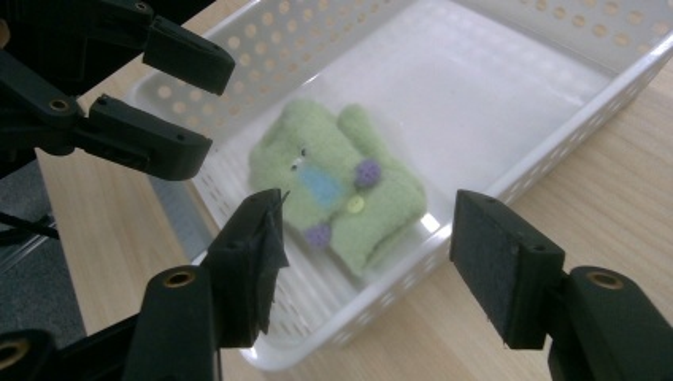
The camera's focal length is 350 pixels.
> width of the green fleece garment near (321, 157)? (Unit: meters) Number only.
0.103
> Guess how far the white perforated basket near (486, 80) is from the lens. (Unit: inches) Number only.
10.0
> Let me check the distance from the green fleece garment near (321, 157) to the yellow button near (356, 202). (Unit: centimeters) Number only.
3.2
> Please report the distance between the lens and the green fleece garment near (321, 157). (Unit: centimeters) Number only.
19.8
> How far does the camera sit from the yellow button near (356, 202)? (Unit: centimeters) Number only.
19.9
